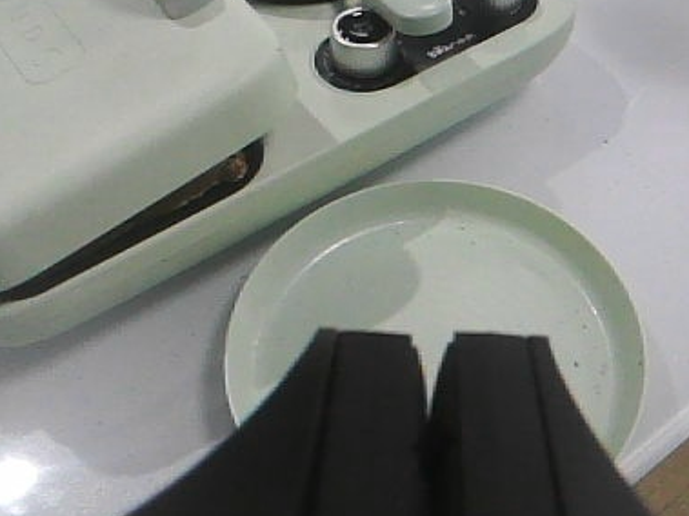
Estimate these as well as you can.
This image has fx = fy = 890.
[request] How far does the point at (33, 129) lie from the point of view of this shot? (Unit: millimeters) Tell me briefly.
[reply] From the viewpoint of this photo, the point at (33, 129) is 364 millimetres away.
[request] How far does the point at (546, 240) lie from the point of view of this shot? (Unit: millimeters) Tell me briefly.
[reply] From the viewpoint of this photo, the point at (546, 240) is 437 millimetres away.
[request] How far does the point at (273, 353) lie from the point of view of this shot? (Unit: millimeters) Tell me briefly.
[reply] From the viewpoint of this photo, the point at (273, 353) is 415 millimetres away.
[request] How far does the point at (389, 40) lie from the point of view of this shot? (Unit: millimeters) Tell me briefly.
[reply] From the viewpoint of this photo, the point at (389, 40) is 431 millimetres away.
